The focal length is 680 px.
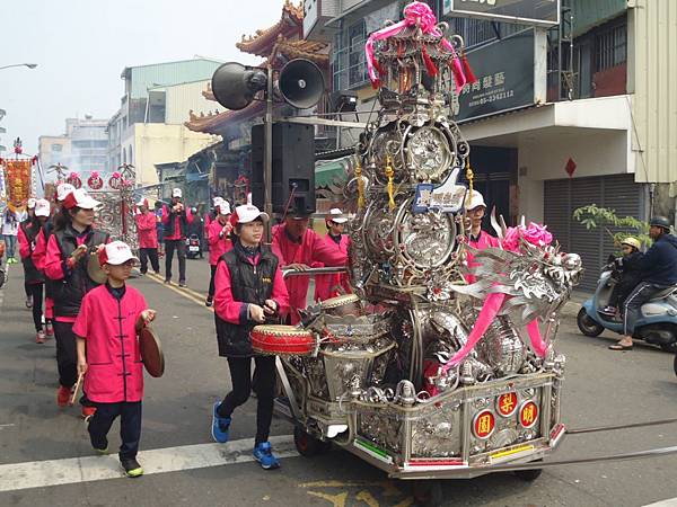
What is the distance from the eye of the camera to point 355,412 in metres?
4.25

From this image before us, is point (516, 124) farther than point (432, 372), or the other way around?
point (516, 124)

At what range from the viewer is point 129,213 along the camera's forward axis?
59.4ft

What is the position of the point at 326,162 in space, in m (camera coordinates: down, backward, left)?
(-2.18, -16.28, 0.28)

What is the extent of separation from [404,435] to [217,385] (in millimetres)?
3495

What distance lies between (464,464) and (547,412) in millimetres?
733

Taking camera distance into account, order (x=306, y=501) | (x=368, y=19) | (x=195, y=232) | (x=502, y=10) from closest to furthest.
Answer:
(x=306, y=501) < (x=502, y=10) < (x=368, y=19) < (x=195, y=232)

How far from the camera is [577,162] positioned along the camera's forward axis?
13852 millimetres

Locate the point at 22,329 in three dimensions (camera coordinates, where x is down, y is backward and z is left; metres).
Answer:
(1.10, -9.84, 4.59)

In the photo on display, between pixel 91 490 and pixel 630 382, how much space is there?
5346mm

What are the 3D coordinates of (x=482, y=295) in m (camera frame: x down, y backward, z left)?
(0.26, -4.10, -0.87)

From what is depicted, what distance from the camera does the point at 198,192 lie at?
3441 centimetres

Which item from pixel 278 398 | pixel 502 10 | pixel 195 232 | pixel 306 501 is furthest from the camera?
pixel 195 232

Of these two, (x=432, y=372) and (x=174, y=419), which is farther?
(x=174, y=419)

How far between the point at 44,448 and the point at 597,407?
182 inches

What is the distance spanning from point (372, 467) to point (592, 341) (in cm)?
563

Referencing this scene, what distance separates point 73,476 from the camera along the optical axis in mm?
4531

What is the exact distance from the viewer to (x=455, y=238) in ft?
15.4

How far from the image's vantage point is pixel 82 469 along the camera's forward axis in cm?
466

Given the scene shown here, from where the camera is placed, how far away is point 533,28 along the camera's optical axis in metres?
12.8

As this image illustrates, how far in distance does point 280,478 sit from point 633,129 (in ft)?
34.7

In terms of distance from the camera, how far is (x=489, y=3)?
12180 millimetres

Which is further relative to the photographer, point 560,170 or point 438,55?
point 560,170
